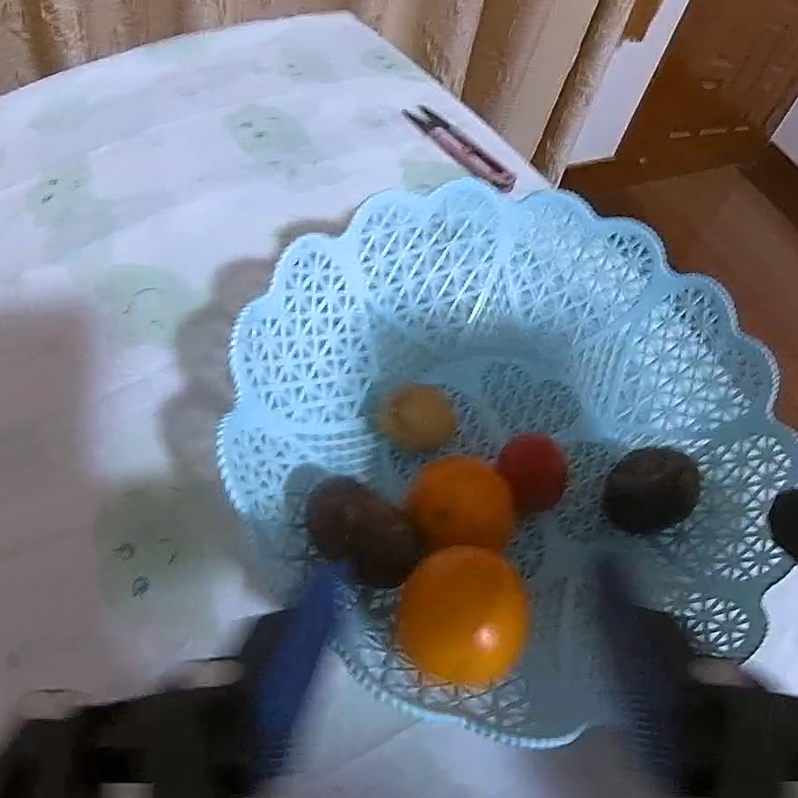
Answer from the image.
**Question:** What's the distance from my viewpoint to the blue basket? Tell me briefly.
**Answer:** Somewhere near 0.252 metres.

**Question:** What's the distance from my viewpoint to the yellow-green fruit near (418, 418)? Tell me briefly.
**Answer:** Somewhere near 0.201 metres.

**Question:** What's the distance from my viewpoint to the smaller orange near (459, 500)? Tell me briefly.
**Answer:** Somewhere near 0.180 metres.

**Question:** how wide would u say the yellow-green fruit near (418, 418) is
Tell me briefly.
**Answer:** Maybe 0.029 metres.

